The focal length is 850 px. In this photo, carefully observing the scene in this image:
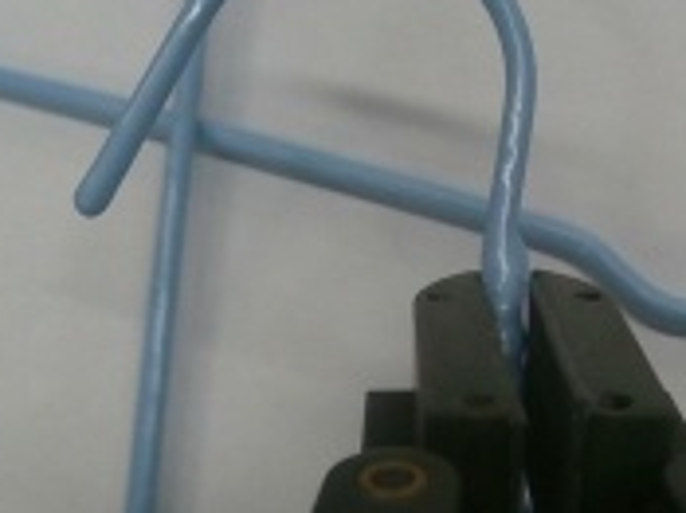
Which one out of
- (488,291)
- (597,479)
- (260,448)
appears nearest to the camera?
(597,479)

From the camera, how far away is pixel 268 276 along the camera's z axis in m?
0.145

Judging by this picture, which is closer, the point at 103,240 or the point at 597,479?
the point at 597,479

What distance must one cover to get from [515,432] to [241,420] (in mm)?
71

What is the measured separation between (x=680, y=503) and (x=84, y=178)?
0.114 m

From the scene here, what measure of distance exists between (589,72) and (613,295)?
4.0 cm

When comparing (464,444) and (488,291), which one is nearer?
(464,444)

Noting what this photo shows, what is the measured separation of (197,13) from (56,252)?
0.048 metres

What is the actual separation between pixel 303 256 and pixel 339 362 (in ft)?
0.063

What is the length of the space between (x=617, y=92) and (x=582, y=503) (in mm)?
89

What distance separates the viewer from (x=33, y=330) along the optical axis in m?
0.150

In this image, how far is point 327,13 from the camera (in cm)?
15.9

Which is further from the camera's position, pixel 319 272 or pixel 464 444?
pixel 319 272

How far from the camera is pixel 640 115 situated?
14.1cm

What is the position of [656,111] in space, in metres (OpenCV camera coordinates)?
(0.053, -0.024, 0.141)

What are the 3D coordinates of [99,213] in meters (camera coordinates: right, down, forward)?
(-0.042, -0.007, 0.152)

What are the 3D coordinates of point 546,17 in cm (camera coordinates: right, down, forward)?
(3.6, -4.2, 15.0)

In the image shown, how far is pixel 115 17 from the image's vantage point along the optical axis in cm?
16.7

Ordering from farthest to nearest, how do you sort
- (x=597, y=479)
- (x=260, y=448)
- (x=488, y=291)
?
(x=260, y=448) > (x=488, y=291) > (x=597, y=479)

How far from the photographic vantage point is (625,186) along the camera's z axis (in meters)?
0.138

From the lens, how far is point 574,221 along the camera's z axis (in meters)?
0.137

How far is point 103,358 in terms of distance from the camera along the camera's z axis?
0.146m

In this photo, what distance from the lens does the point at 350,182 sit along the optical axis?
0.479 feet
